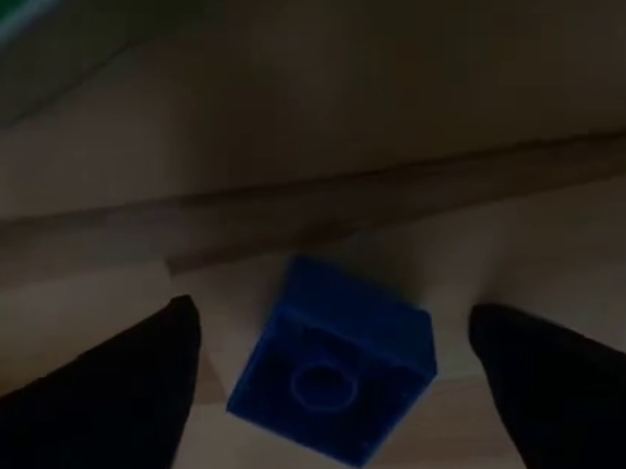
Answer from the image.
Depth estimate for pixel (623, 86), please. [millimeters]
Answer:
approx. 83 millimeters
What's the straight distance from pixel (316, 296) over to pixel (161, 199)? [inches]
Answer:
approx. 1.6 inches
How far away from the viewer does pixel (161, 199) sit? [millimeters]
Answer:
approx. 106 millimeters
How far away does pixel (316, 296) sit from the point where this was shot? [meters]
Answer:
approx. 0.098 meters
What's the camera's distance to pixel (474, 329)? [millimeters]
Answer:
approx. 108 millimeters
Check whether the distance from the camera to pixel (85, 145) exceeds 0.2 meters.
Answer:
no
